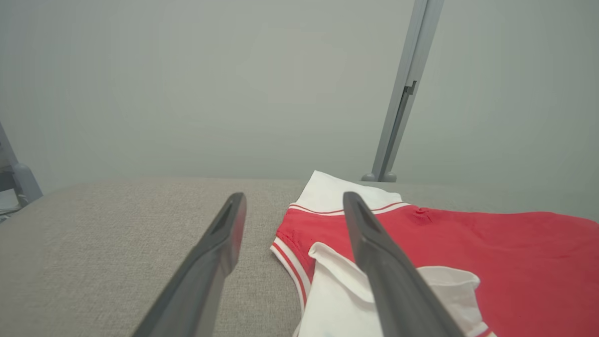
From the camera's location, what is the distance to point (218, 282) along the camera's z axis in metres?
0.072

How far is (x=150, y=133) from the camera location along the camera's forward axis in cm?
62.1

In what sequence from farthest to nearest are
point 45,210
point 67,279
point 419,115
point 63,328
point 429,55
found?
point 419,115
point 429,55
point 45,210
point 67,279
point 63,328

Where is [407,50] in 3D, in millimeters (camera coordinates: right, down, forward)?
(258, -281, 594)

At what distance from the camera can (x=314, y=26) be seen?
21.72 inches

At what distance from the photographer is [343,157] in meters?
0.703

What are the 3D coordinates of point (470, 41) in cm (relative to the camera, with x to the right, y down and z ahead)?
(41.6, -30.9, 59.6)

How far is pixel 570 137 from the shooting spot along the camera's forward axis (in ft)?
2.399

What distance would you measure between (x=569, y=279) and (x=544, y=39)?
66.4 centimetres

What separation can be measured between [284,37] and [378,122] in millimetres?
315

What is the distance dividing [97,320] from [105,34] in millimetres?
589

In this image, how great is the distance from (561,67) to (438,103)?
0.346 m

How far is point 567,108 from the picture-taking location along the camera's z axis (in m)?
0.686

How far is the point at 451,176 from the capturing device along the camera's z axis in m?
0.772

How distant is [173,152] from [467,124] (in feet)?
2.673

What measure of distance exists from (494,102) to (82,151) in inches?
43.65

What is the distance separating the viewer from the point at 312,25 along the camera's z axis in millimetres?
551

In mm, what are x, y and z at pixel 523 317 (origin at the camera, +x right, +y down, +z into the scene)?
(192, 127, 193)

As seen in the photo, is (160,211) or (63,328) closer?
(63,328)

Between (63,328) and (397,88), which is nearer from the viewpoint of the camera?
(63,328)

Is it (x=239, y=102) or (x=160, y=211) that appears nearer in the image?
(x=160, y=211)

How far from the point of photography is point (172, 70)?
0.563 meters

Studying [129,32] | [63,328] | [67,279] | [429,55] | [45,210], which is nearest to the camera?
[63,328]
